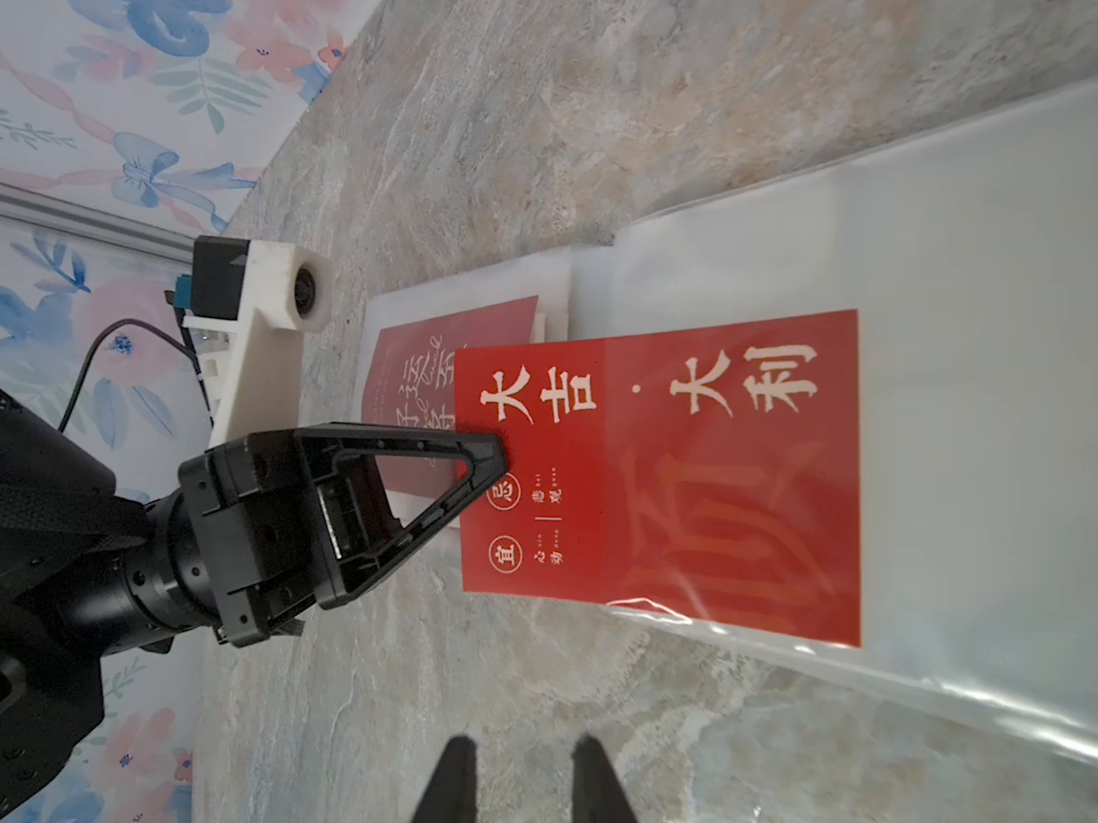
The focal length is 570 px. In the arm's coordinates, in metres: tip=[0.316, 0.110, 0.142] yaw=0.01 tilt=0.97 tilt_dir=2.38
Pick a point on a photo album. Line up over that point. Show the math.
Photo album: at (1077, 374)
Where the gripper would land: (814, 661)
Error right in the image ~ 0.067 m
Error up in the image ~ 0.073 m
Image right, in the arm's axes = (cos(yaw), sin(yaw)) = (cos(0.01), sin(0.01)) = (1.000, 0.010)
Image up, in the arm's axes = (-sin(yaw), cos(yaw)) = (-0.010, 1.000)
Move = error right * image right + error up * image up = 0.067 * (1.000, 0.010) + 0.073 * (-0.010, 1.000) = (0.066, 0.074) m
Goal = tip + move = (0.316, 0.110) + (0.066, 0.074) = (0.382, 0.184) m
Length of the move = sqrt(0.066**2 + 0.074**2) = 0.099 m
Lined up to begin with (within 0.02 m)? 0.099 >= 0.02, so no
